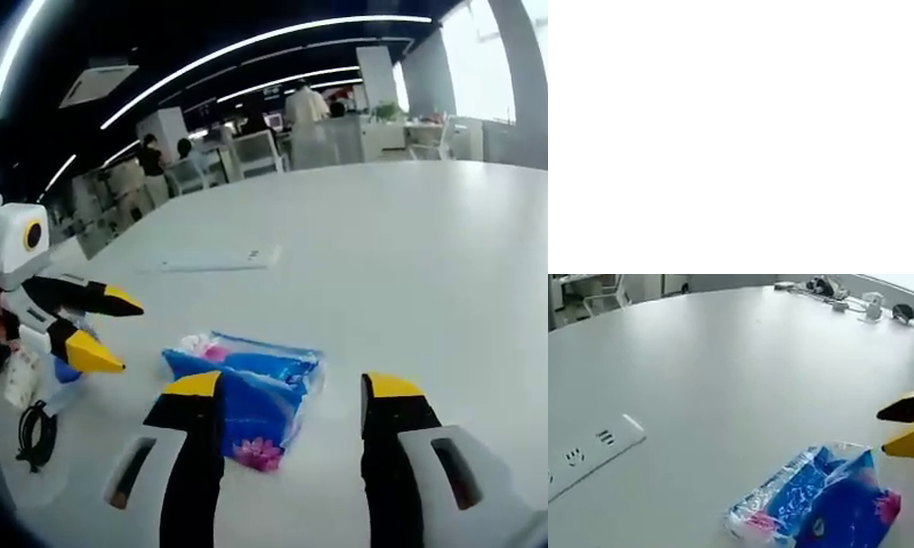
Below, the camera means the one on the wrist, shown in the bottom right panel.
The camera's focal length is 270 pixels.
What's the depth to the table located at (724, 380)? Give it in metres.
The table located at (724, 380) has a depth from the camera of 0.386 m.
Give me the direct distance from the table located at (724, 380) to the tissue pack located at (816, 519). Give it in metres.
The vector from the table located at (724, 380) to the tissue pack located at (816, 519) has a length of 0.253 m.
how much behind pixel (605, 487) is pixel (734, 389)
Give it in metres.
Depth-wise, pixel (734, 389) exceeds pixel (605, 487) by 0.149 m.
Estimate the distance from the camera to the tissue pack located at (816, 519). Give it in metres.
The range from the camera to the tissue pack located at (816, 519) is 0.177 m.
Between pixel (605, 487) and pixel (794, 529), how far is it? Give it in metres.
Pixel (605, 487) lies at a distance from pixel (794, 529) of about 0.170 m.
Which of pixel (889, 360) and pixel (794, 529) is at the greater distance from the camera?
Of pixel (889, 360) and pixel (794, 529), the one farther from the camera is pixel (889, 360).
Please tell me the depth of pixel (769, 275) as seen from the camera. Give it in metres.
The distance from the camera to pixel (769, 275) is 2.267 m.
